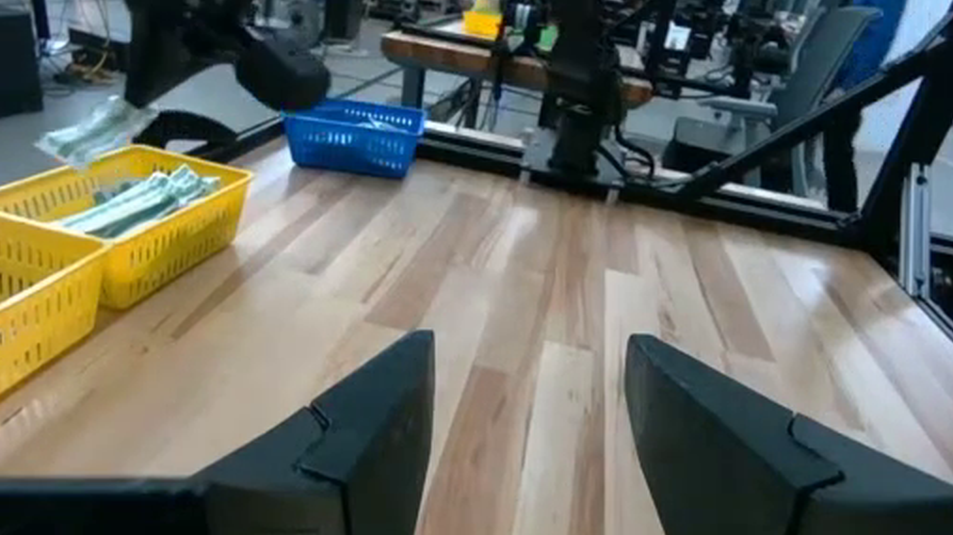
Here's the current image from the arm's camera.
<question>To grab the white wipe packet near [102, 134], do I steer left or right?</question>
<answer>left</answer>
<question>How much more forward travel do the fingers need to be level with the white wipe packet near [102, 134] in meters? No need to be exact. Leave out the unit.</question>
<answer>0.33</answer>
